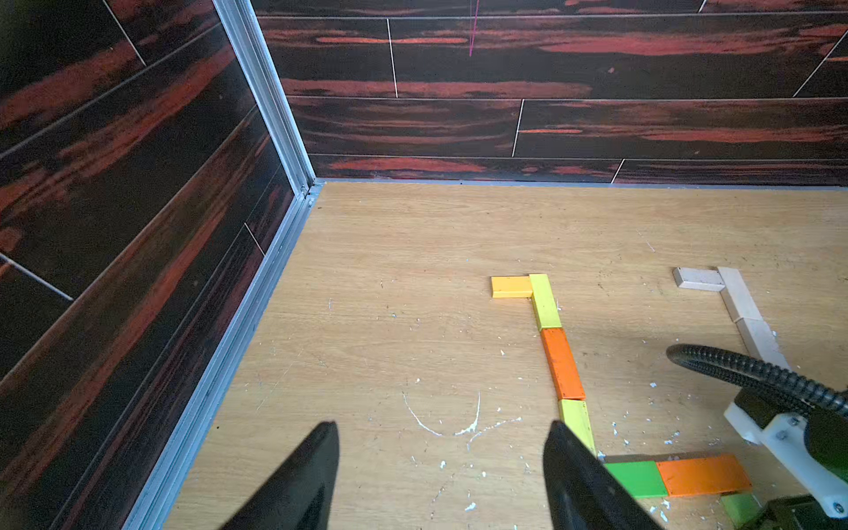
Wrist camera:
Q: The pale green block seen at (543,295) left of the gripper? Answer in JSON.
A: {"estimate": false}
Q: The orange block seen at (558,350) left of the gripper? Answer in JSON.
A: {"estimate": false}
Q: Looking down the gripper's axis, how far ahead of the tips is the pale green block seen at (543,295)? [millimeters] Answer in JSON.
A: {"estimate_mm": 314}
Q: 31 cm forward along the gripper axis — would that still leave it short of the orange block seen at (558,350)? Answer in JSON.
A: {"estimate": false}
